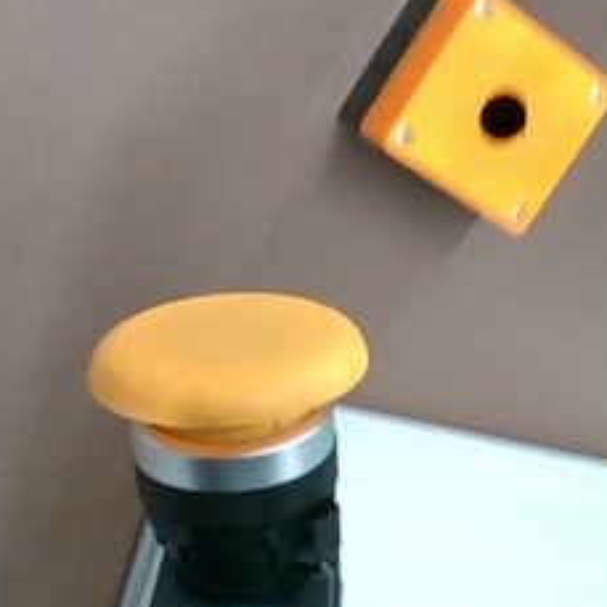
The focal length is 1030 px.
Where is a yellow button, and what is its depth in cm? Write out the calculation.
Location: (213, 367)
Edges: (88, 376), (366, 360)
Apparent span = √((366 − 88)² + (376 − 360)²) = 278 px
Physical span ≈ 3.9 cm
Distance from the camera = focal length × physical span / apparent span = 1030 × 3.9 / 278 = 14.4 cm
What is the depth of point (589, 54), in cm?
48.6
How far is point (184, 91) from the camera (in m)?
0.441
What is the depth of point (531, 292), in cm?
52.6
